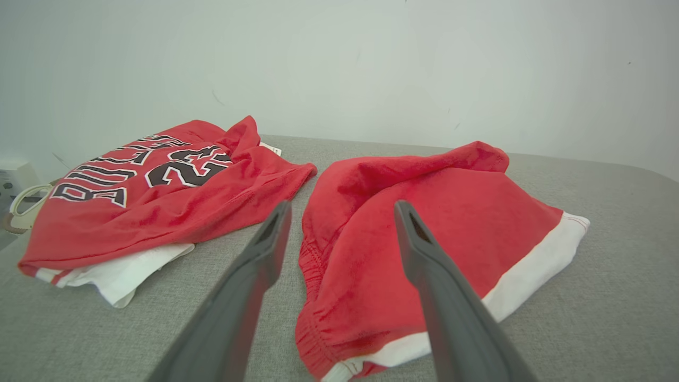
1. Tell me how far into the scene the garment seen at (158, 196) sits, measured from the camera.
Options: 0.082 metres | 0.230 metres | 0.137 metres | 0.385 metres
0.230 metres
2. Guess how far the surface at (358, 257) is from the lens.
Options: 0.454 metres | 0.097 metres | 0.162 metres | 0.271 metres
0.162 metres
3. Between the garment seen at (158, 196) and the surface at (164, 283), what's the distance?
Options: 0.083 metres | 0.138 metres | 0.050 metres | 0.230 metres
0.083 metres
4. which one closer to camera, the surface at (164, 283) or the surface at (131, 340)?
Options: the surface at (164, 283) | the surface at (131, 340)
the surface at (131, 340)
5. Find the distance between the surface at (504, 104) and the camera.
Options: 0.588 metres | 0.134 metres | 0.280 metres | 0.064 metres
0.588 metres
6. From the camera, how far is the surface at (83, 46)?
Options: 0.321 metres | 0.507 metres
0.507 metres
